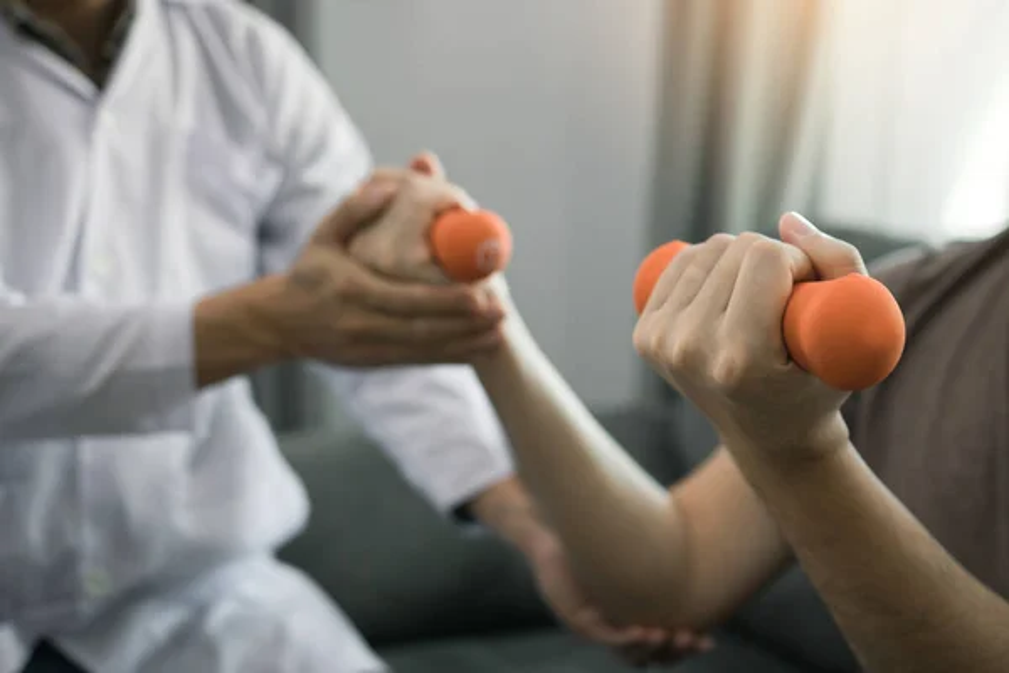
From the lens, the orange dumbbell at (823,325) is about 0.980m away.
